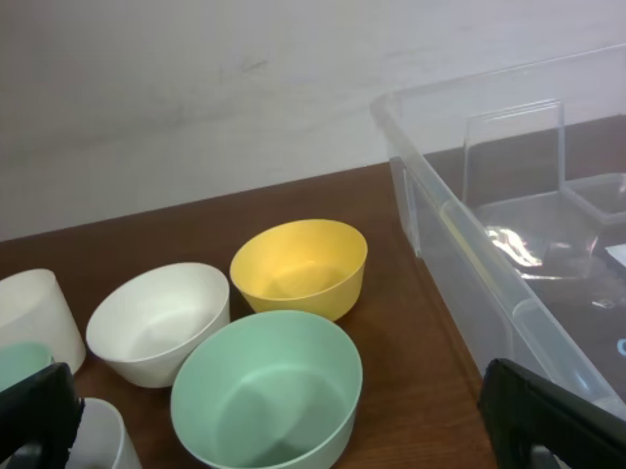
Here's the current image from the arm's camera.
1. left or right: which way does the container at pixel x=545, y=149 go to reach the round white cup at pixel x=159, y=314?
left
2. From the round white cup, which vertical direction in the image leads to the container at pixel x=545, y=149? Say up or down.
up
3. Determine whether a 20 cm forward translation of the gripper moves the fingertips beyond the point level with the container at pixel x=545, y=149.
No.
